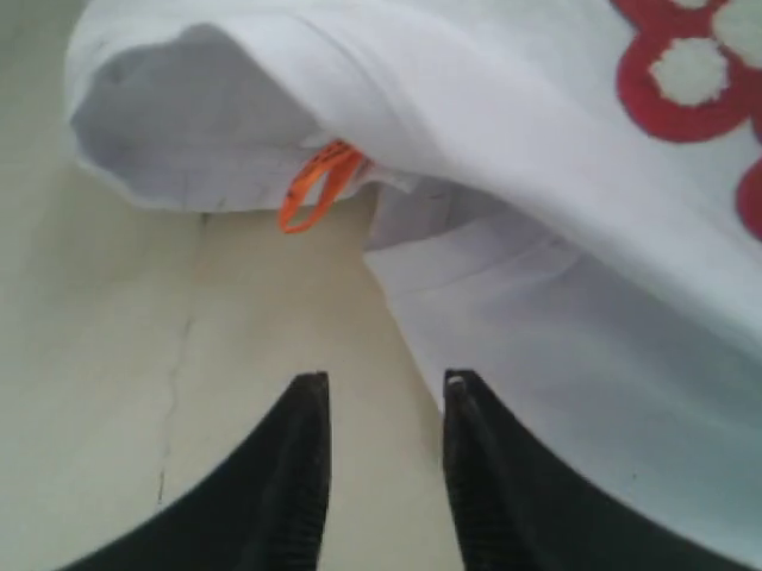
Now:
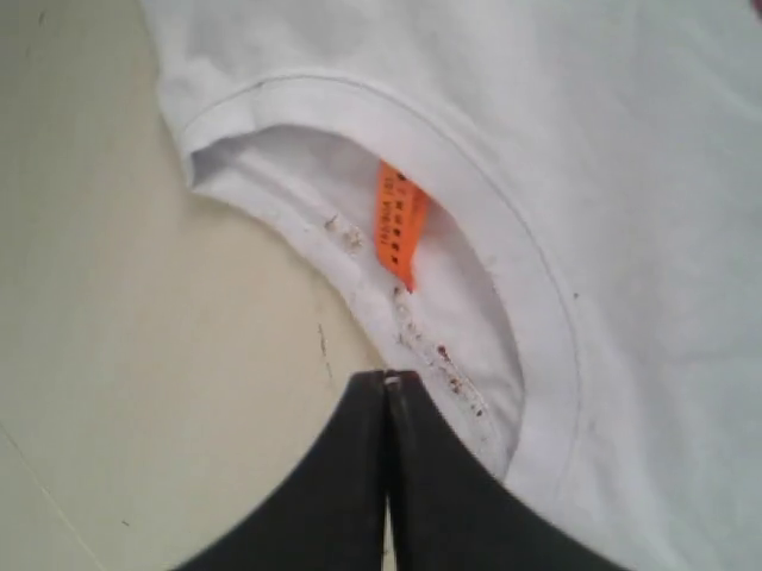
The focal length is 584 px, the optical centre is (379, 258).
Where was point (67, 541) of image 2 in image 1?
out of view
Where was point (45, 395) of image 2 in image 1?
out of view
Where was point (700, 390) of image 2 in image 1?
out of view
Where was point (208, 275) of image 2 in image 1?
[48, 412]
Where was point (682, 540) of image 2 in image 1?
out of view
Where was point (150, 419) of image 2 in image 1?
out of view
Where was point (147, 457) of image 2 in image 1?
out of view
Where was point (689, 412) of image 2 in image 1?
out of view
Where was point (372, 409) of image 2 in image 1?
on the gripper
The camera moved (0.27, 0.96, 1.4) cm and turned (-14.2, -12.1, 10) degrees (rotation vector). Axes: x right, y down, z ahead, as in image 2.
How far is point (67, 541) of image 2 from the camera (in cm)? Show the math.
Match in image 1: out of view, so can't triangulate
Depth by eye ≈ 40.1 cm
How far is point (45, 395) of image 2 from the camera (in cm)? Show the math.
Match in image 1: out of view, so can't triangulate
Depth by eye ≈ 37.9 cm
